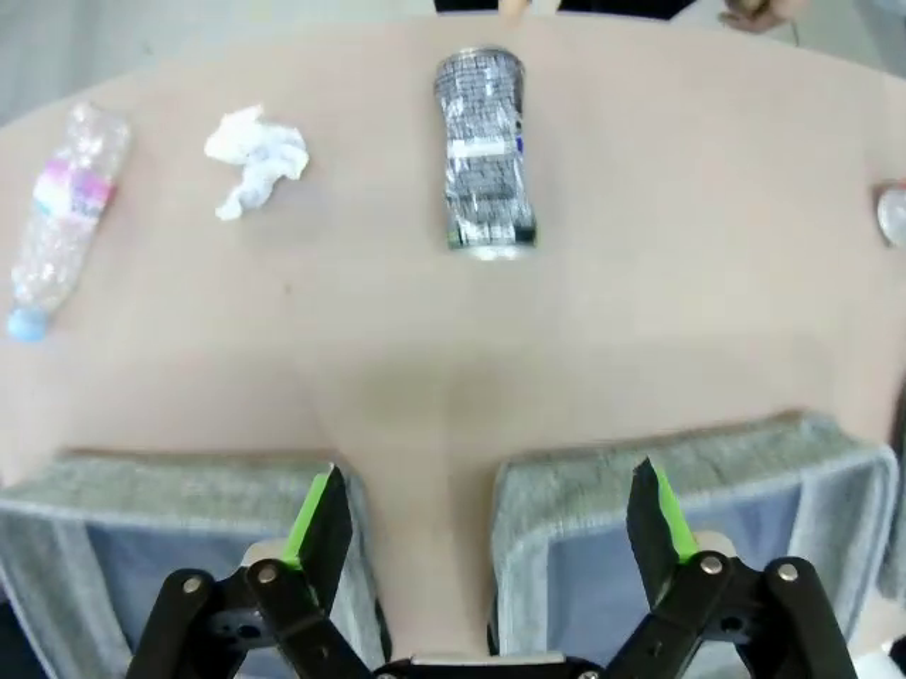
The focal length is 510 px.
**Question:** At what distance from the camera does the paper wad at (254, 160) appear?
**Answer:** ~10 inches.

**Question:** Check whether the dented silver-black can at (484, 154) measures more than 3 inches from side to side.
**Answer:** No.

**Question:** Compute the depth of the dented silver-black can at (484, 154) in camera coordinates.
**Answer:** ~10 inches.

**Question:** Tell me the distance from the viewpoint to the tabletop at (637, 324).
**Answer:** ~12 inches.

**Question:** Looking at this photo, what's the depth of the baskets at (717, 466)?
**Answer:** ~11 inches.

